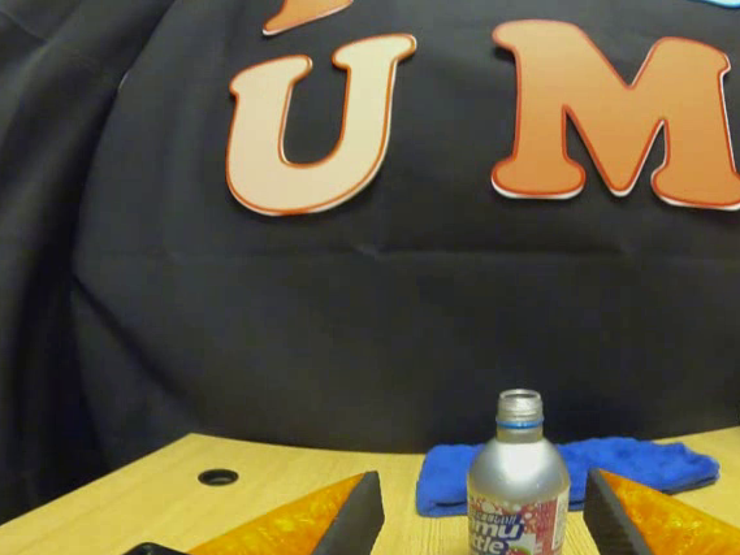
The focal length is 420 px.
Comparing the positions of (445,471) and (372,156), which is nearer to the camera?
(445,471)

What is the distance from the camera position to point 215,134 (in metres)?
0.60

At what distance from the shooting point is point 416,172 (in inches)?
19.24

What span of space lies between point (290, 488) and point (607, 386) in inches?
16.45

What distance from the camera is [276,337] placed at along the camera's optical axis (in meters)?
0.55

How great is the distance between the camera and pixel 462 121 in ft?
1.56

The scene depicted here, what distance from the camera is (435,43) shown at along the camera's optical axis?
49.9 cm

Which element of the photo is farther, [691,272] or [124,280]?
[124,280]

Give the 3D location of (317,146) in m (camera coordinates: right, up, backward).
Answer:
(-0.078, 0.200, -0.539)

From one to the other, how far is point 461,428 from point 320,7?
2.628 ft

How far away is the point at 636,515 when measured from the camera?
83 mm

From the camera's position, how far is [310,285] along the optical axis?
0.53 m

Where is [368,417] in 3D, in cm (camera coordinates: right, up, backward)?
(-0.8, -21.1, -52.8)

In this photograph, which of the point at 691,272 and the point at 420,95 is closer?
the point at 691,272

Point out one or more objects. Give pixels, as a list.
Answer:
- silver water bottle (518,516)

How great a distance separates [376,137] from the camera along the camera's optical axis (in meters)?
0.51

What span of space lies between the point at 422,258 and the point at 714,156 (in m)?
0.41

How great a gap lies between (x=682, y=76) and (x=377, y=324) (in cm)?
56.2
